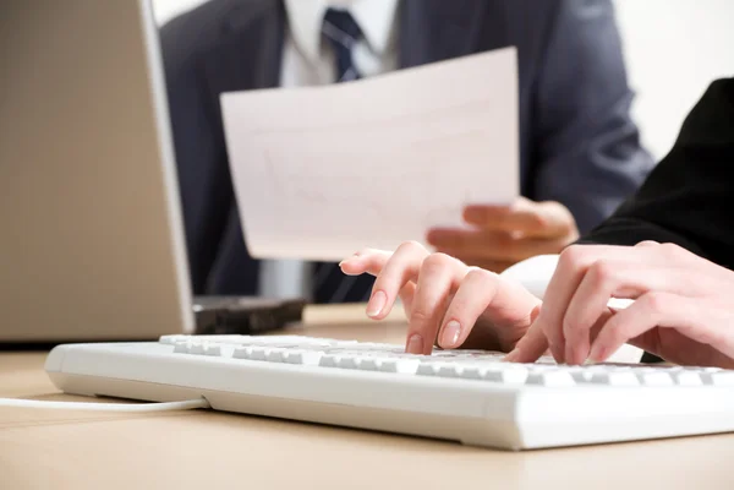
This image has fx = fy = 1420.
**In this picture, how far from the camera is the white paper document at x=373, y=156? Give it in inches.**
Approx. 47.0 in

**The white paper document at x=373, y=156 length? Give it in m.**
Approx. 0.246 m

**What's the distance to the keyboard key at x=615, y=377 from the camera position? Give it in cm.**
Approx. 64.8 cm

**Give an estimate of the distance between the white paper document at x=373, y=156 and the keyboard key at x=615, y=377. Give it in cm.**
Approx. 57.3 cm

